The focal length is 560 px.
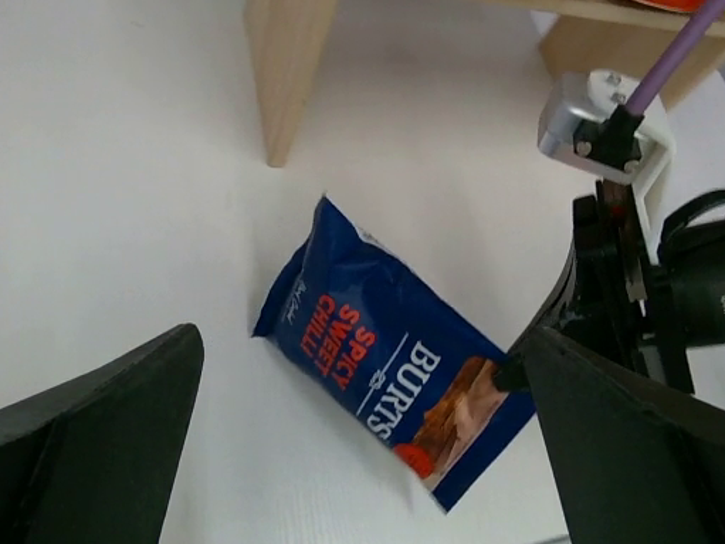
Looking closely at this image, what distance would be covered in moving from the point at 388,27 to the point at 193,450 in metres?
0.506

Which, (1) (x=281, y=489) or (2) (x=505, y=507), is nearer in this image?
(1) (x=281, y=489)

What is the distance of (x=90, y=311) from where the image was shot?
16.04 inches

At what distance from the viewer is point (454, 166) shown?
58.1cm

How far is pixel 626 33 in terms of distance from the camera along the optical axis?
1.919 ft

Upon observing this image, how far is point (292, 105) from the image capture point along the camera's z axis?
44.0cm

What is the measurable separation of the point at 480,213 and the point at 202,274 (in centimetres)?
28.2

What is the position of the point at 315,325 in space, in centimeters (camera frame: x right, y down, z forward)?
(-3.1, 3.6, 37.5)

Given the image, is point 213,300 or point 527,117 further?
point 527,117

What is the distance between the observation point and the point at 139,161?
18.58 inches

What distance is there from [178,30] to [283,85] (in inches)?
7.07

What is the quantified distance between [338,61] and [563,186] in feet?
0.940

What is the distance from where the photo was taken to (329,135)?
0.547 metres

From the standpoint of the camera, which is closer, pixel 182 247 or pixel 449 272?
pixel 182 247

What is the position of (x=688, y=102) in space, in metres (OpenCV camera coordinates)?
(0.468, -0.242, 0.775)

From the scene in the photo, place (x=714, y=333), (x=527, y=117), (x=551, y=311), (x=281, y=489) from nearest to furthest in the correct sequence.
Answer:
(x=714, y=333) → (x=551, y=311) → (x=281, y=489) → (x=527, y=117)

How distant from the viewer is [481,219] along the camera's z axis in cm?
56.1

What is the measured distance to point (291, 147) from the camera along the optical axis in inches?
20.75

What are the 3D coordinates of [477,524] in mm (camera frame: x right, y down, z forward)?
(89, 196, 427)

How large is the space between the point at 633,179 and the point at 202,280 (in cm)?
33.2

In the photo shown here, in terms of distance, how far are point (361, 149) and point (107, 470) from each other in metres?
0.483

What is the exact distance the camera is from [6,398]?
0.368m

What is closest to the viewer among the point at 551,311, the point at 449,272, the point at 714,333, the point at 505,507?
the point at 714,333
